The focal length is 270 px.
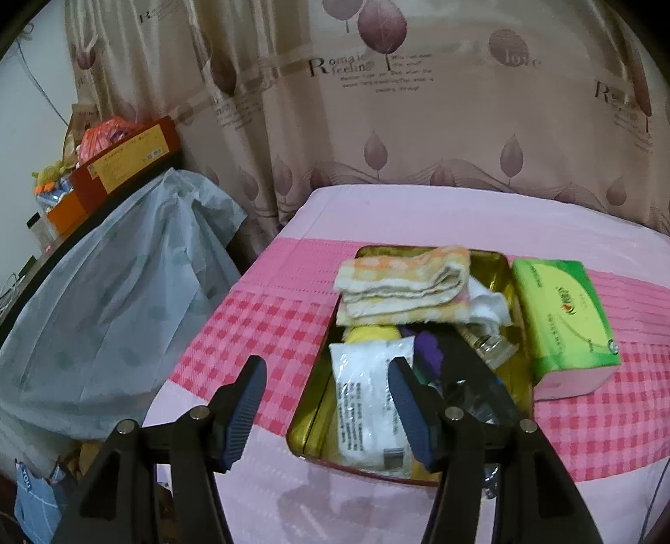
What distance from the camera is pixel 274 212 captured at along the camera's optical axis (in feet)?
2.04

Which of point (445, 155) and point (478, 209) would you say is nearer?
point (478, 209)

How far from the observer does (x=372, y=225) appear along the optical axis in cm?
43.9

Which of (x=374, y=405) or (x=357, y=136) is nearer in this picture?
(x=374, y=405)

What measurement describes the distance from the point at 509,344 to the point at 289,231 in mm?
400

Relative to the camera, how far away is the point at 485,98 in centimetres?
35.1

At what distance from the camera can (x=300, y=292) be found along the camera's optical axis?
34.8 centimetres

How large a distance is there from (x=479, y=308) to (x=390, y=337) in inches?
3.45

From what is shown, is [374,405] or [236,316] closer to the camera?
[374,405]

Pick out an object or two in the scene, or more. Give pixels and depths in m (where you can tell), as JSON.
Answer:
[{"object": "curtain", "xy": [417, 121], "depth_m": 0.441}, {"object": "folded orange-and-white towel", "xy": [400, 281], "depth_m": 0.220}, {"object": "grey plastic cover", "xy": [115, 302], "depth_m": 0.513}, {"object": "gold tin", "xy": [307, 423], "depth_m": 0.191}, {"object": "white packet", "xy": [366, 402], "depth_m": 0.166}, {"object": "green tissue pack", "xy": [564, 320]}]

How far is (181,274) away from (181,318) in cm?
12.3

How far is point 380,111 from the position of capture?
45.4 cm

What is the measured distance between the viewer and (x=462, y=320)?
0.19 metres

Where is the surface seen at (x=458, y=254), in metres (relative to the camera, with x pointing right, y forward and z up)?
(0.101, 0.202, 0.015)

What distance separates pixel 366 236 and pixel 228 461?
1.262ft

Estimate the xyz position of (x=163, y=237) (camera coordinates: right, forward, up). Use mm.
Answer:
(-483, 632, 105)

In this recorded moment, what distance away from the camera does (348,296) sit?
0.761ft

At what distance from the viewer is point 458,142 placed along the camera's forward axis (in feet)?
1.43
